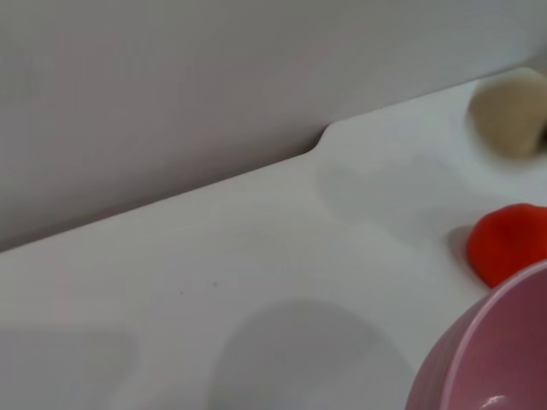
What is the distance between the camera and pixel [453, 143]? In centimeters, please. About 54.3 cm from the camera.
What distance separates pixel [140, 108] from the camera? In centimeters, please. That's 33.6 cm.
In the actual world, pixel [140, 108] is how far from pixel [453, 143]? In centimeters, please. roughly 34.4 cm
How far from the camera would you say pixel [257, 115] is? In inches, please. 16.5 in from the camera.
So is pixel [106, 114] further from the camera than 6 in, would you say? yes
